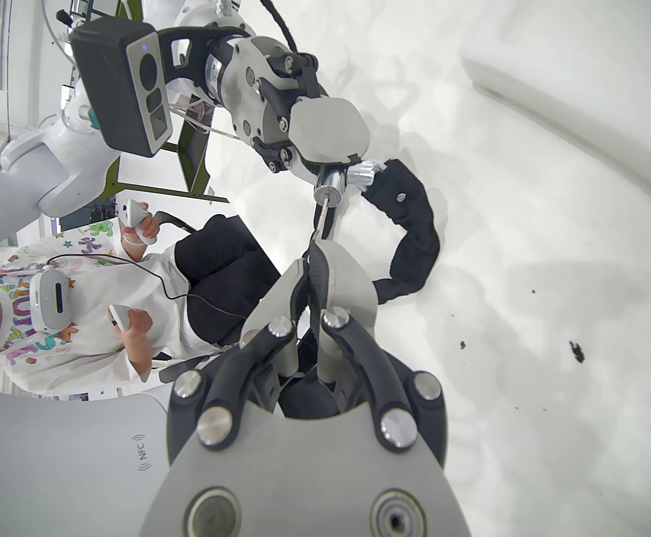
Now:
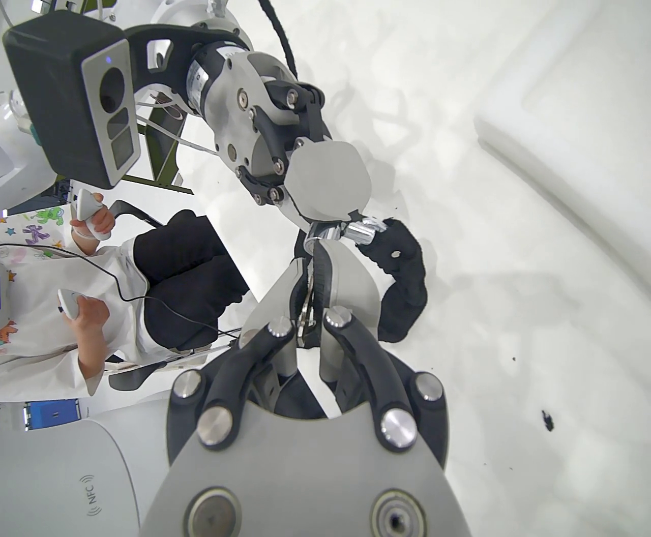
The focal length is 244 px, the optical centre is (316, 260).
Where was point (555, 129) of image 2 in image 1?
[535, 52]
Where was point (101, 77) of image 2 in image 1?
[140, 60]
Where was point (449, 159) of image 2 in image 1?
[448, 109]
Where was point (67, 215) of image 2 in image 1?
[116, 227]
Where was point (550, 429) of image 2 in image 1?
[581, 360]
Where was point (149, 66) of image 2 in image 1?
[174, 63]
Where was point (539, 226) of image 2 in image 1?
[543, 154]
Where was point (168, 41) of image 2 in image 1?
[187, 41]
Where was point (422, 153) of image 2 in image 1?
[422, 109]
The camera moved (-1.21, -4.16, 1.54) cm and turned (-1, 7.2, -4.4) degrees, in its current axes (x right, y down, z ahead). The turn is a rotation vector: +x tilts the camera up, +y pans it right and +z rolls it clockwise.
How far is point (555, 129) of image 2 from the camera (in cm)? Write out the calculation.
Same point in image 1: (535, 52)
Lens distortion: too large to triangulate
Depth ≈ 12.3 cm
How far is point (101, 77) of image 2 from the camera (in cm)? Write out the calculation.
Same point in image 1: (140, 60)
Lens distortion: too large to triangulate
Depth ≈ 8.6 cm
